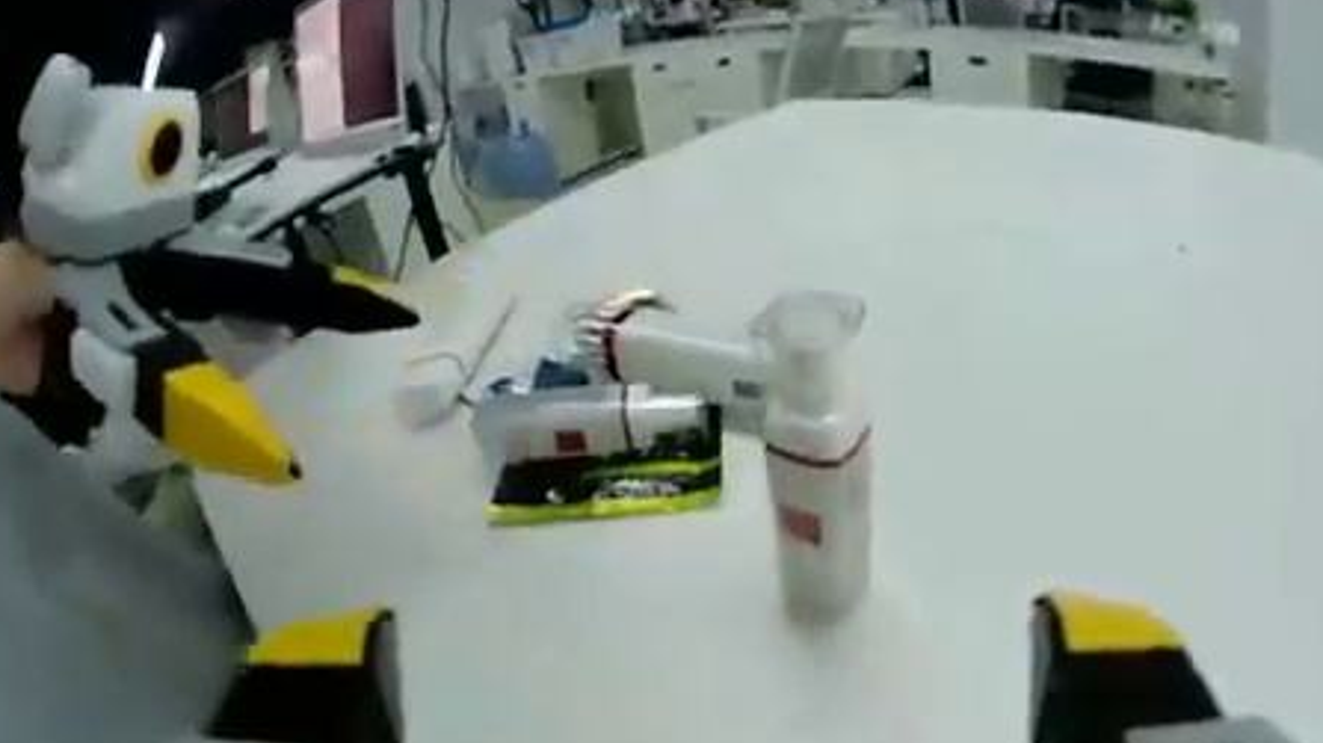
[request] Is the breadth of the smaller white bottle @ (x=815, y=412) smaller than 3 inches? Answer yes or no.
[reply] yes
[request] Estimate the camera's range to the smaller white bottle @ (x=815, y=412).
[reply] 6.8 inches
